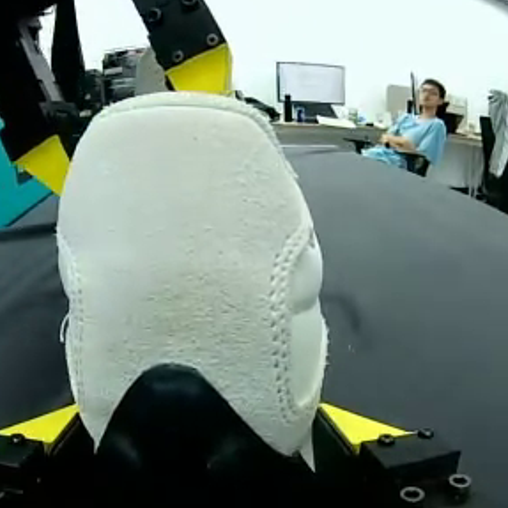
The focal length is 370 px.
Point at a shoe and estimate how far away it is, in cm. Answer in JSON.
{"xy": [188, 243], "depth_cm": 7.6}
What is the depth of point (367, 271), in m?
0.26
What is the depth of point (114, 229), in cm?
7.8
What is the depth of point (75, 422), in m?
0.09
